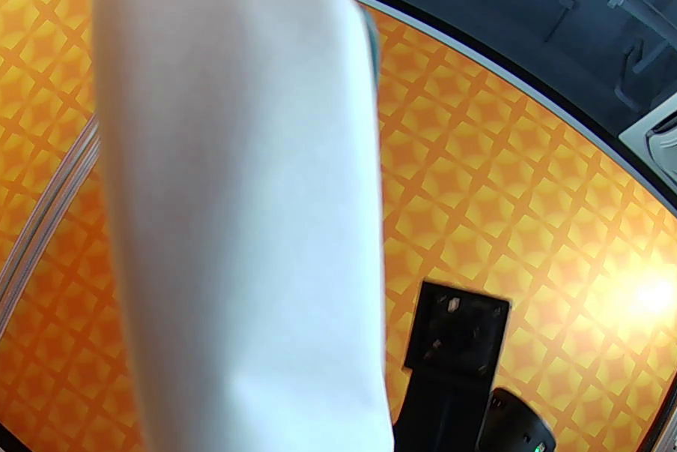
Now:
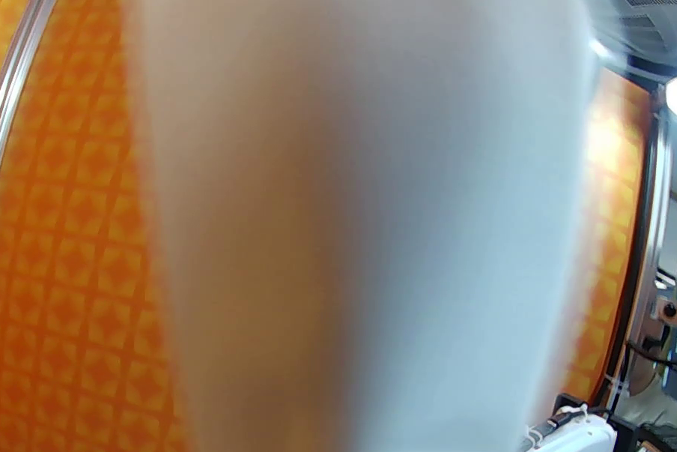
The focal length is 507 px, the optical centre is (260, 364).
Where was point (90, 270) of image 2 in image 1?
hidden
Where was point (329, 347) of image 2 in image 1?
moved
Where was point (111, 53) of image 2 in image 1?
hidden
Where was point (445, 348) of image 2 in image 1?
moved
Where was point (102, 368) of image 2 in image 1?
hidden
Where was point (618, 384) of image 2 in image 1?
out of view
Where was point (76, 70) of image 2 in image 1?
hidden
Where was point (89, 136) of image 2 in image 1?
hidden
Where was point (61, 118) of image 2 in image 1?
hidden
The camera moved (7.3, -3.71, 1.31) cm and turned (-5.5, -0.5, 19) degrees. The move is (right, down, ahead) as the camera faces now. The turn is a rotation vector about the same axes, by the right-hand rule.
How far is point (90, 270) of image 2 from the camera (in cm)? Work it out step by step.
In image 1: hidden, so can't triangulate
Depth ≈ 68.7 cm
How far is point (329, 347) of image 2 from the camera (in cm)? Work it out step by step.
In image 1: it moved, so can't triangulate
Depth ≈ 4.5 cm
